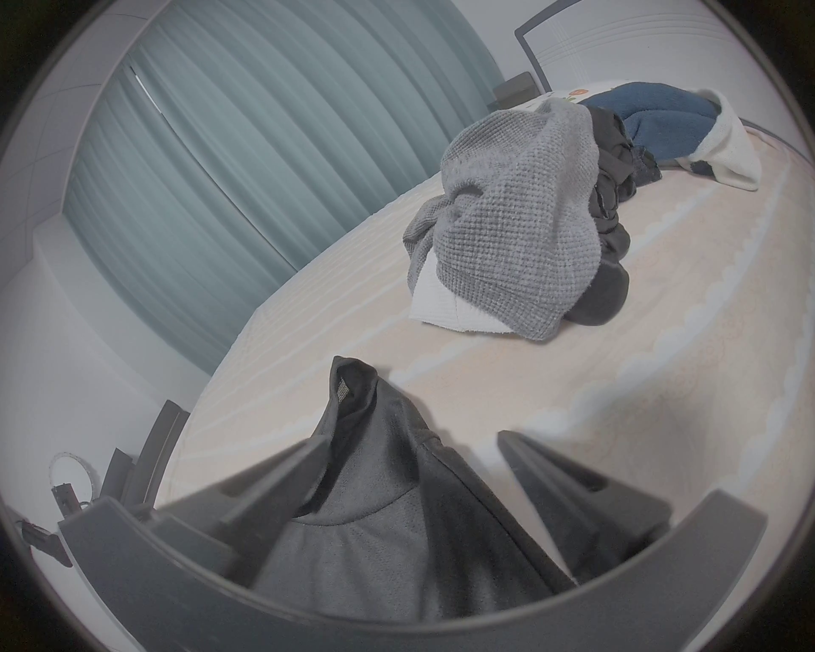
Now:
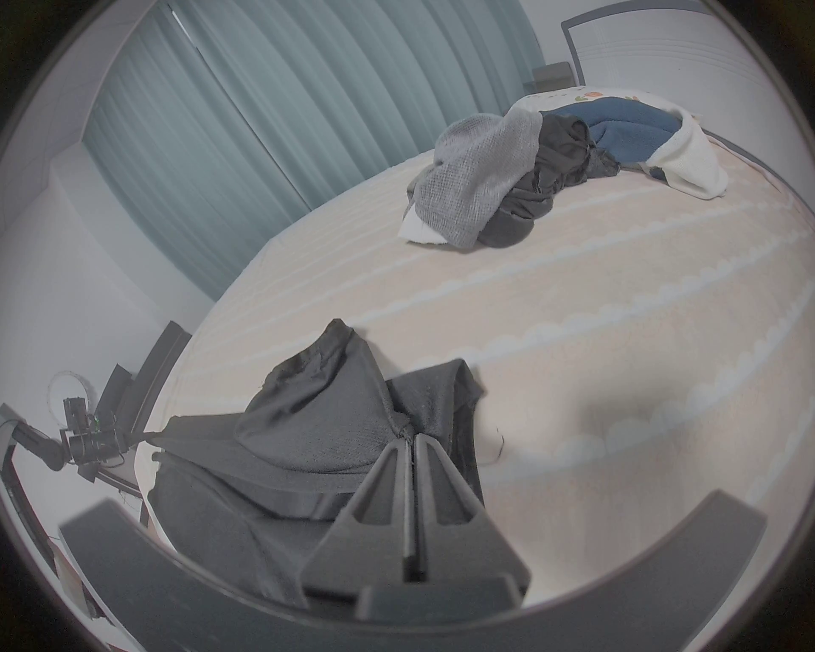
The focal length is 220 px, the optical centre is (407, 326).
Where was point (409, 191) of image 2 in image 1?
[408, 241]
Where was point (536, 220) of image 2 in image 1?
[624, 266]
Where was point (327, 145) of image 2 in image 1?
[303, 202]
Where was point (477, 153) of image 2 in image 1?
[551, 161]
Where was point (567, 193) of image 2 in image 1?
[627, 212]
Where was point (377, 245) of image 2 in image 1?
[377, 326]
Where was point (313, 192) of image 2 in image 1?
[296, 252]
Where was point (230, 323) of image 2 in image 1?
[214, 424]
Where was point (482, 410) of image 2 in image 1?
out of view
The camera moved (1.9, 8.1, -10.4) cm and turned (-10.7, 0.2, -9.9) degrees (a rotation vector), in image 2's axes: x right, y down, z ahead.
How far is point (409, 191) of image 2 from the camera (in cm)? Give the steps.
In image 1: (408, 241)
Lens distortion: too large to triangulate
Estimated depth ≈ 35.5 cm
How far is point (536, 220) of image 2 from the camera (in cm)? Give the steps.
In image 1: (624, 266)
Lens distortion: too large to triangulate
Estimated depth ≈ 21.4 cm
